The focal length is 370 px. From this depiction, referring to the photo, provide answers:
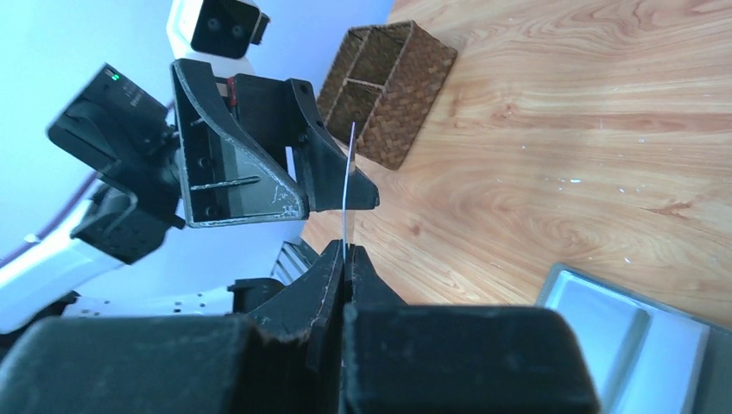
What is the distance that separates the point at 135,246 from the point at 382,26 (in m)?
0.451

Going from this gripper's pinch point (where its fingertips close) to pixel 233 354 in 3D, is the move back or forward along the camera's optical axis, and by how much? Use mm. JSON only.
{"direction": "back", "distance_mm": 115}

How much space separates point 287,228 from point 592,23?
65.7 cm

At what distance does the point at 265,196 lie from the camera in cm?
20.2

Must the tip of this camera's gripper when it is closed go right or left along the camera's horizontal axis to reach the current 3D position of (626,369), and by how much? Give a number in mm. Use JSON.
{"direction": "right", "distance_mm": 172}

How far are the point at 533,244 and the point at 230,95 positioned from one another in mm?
274

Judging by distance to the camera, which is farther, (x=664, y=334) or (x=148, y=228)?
(x=148, y=228)

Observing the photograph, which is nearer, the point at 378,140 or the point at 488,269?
the point at 488,269

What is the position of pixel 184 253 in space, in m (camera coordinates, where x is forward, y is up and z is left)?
(0.740, -0.097, 0.357)

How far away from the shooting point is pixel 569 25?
37.0 centimetres

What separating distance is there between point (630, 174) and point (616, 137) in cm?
3.6

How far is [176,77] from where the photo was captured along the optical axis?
0.215 meters

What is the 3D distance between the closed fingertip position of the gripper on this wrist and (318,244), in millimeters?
547

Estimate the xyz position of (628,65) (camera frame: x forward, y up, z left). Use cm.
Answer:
(30.5, 11.7, -22.2)

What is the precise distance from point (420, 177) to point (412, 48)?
0.168 metres

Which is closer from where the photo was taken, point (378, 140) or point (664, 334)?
point (664, 334)

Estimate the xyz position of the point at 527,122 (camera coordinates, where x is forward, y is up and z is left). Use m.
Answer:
(0.375, 0.083, -0.168)

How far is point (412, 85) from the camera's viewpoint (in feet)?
1.638

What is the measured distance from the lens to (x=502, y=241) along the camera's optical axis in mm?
354

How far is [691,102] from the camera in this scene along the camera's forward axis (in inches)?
10.22

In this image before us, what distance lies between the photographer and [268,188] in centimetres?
20.0

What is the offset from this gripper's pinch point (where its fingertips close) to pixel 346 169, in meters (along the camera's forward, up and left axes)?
(0.085, 0.040, 0.004)

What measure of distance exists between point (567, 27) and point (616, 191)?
0.191 metres

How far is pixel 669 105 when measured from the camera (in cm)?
27.0

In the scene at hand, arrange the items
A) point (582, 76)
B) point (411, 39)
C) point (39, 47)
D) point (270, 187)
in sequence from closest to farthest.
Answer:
point (270, 187)
point (582, 76)
point (411, 39)
point (39, 47)

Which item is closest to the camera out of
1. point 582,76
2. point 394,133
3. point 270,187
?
point 270,187

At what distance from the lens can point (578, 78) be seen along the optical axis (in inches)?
13.43
